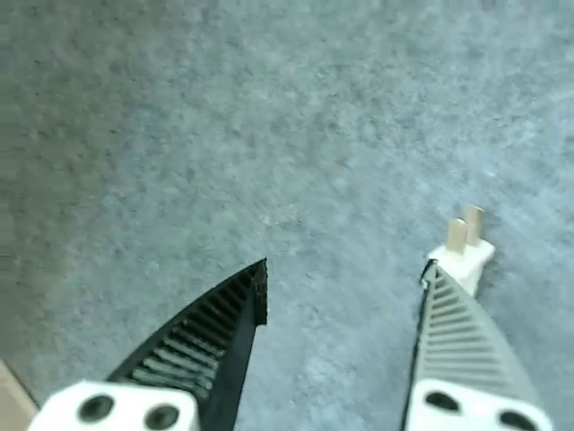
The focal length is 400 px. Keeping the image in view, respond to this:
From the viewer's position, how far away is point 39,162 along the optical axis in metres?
0.23

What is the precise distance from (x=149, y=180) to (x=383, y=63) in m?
0.12

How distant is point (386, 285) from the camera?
6.56 inches

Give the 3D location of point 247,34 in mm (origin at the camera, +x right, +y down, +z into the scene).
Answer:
(-16, -73, 163)

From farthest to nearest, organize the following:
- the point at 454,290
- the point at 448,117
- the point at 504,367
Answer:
the point at 448,117, the point at 454,290, the point at 504,367

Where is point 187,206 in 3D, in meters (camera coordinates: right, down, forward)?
(-0.048, -0.004, 0.196)

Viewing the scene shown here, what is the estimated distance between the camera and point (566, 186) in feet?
0.44

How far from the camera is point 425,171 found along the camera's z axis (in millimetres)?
149

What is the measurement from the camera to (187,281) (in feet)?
0.68

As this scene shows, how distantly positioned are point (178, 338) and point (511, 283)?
12.0 centimetres

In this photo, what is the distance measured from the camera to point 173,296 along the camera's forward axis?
215 millimetres

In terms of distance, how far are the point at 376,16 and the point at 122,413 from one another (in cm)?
14.0

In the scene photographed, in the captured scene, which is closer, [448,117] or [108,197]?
[448,117]

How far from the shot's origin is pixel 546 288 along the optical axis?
0.473 feet

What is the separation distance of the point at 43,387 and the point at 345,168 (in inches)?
10.69

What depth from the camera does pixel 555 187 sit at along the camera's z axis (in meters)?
0.14

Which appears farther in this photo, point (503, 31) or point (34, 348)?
point (34, 348)

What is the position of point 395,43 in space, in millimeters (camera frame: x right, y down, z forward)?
(38, -60, 142)

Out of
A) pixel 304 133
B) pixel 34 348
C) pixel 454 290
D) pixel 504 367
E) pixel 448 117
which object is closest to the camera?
pixel 504 367

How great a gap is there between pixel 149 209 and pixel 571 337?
18.9 centimetres

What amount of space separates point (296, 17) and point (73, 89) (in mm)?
124

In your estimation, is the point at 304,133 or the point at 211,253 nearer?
the point at 304,133

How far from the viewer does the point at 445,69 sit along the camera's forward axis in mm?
138
